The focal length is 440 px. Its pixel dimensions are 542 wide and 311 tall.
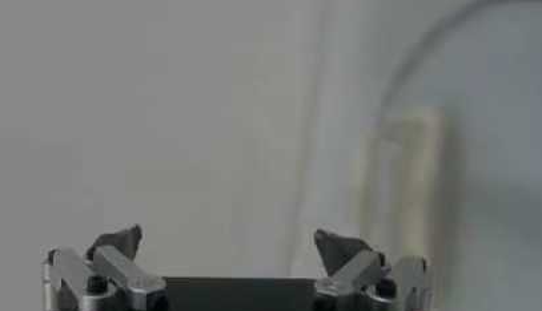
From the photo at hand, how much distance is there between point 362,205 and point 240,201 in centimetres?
21.4

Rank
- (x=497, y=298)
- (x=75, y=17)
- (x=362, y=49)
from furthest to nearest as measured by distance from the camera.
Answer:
(x=75, y=17) → (x=362, y=49) → (x=497, y=298)

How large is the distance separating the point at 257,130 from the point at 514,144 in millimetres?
389

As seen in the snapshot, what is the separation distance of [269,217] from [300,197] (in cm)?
5.3

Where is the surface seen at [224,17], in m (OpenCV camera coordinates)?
(-0.069, -0.203, 0.637)

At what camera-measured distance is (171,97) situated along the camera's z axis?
0.621 m

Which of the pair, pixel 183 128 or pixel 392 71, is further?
pixel 183 128

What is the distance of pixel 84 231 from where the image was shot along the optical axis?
0.598m

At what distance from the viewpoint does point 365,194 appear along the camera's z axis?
0.478 meters

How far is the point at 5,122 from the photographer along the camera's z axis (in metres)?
0.574

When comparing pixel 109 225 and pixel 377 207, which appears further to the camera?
pixel 109 225

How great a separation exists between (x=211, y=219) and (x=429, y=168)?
1.122 ft

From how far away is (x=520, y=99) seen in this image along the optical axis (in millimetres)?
297

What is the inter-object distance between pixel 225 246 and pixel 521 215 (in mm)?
422

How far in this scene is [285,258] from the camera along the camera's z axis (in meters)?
0.654

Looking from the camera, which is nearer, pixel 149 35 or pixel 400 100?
pixel 400 100

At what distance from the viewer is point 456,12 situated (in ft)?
1.180

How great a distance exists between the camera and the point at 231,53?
63.8cm

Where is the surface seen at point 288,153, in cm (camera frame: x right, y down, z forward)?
(2.3, -0.3, 65.4)

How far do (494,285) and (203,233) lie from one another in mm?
408

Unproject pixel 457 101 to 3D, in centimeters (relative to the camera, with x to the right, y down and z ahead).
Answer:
(14.0, -4.1, 35.3)

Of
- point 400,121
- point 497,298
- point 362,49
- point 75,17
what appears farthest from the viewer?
point 75,17

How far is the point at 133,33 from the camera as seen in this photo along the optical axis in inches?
23.99
